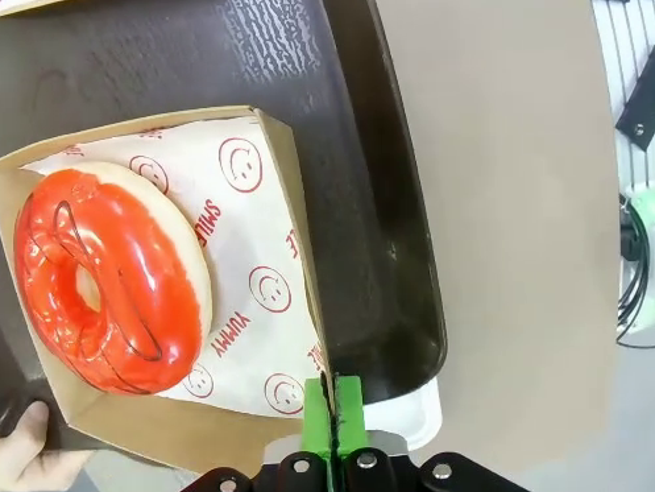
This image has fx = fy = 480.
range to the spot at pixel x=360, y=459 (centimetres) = 10.2
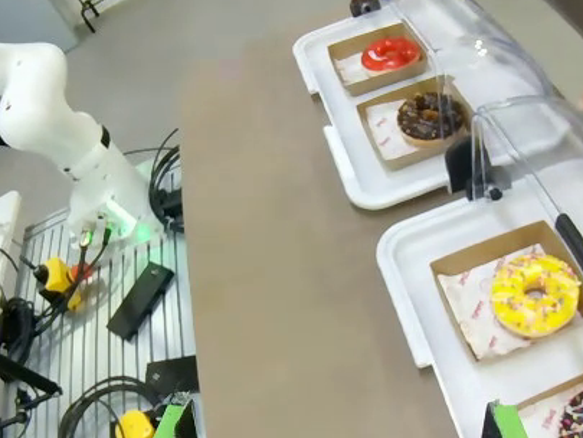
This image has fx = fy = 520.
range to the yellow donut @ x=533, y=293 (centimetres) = 50.6
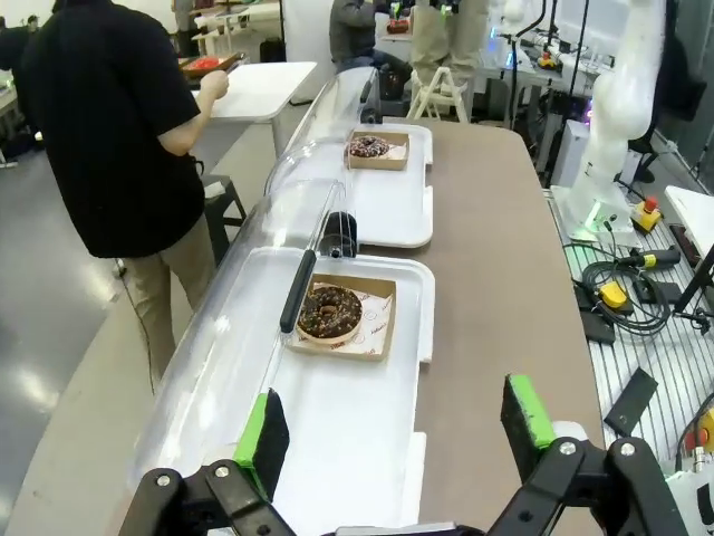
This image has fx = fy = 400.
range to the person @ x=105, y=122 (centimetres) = 63.3
